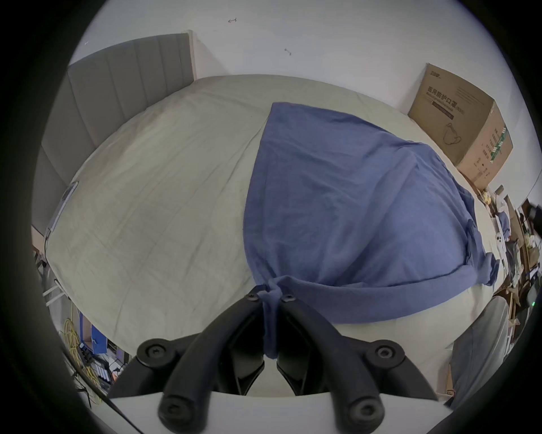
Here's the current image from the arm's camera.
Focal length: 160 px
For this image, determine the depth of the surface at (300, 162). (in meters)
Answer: Around 0.223 metres.
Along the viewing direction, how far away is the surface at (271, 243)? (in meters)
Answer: Its depth is about 0.153 metres.
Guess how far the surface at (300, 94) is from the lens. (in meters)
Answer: 0.453 metres, roughly.
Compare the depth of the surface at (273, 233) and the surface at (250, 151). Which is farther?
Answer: The surface at (250, 151).
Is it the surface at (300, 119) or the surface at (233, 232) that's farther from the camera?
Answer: The surface at (300, 119) is farther.
